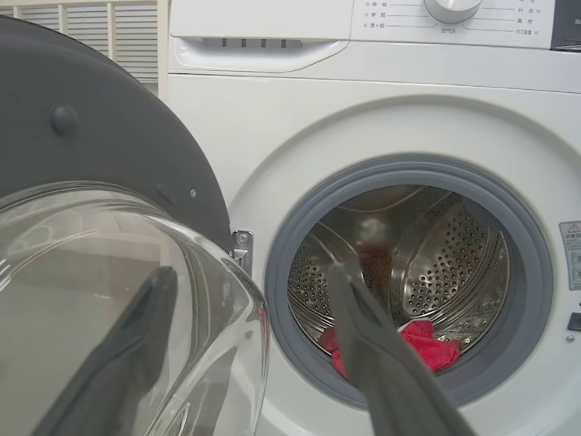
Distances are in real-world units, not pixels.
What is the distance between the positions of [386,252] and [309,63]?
50.6cm

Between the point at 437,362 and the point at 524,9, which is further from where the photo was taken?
the point at 437,362

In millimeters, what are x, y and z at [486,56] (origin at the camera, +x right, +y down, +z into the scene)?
(193, -158, 397)

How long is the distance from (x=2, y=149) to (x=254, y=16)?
0.32m

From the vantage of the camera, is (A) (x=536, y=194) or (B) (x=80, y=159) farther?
(A) (x=536, y=194)

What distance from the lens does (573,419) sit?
459 mm

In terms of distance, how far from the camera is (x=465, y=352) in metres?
0.53

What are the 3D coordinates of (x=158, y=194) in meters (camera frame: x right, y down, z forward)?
(-0.100, -0.017, 0.285)

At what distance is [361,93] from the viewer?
41.6cm

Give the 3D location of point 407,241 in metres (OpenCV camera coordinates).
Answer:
(0.241, 0.050, 0.807)

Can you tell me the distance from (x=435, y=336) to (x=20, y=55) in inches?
23.11

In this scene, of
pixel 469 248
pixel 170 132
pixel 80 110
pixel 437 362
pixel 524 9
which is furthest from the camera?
pixel 469 248

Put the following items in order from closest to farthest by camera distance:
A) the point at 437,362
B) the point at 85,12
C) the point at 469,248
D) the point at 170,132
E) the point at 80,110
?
the point at 80,110, the point at 170,132, the point at 437,362, the point at 469,248, the point at 85,12

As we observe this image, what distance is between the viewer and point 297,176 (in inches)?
17.94

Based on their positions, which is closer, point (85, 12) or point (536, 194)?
point (536, 194)

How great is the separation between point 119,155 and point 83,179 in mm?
34

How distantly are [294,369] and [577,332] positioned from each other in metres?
0.34

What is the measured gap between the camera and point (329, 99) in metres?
0.42

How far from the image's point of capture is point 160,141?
281mm

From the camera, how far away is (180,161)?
310 mm

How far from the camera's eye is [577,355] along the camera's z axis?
1.515 feet

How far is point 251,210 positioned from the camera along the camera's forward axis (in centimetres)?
46.9

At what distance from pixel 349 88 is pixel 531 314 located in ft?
1.09
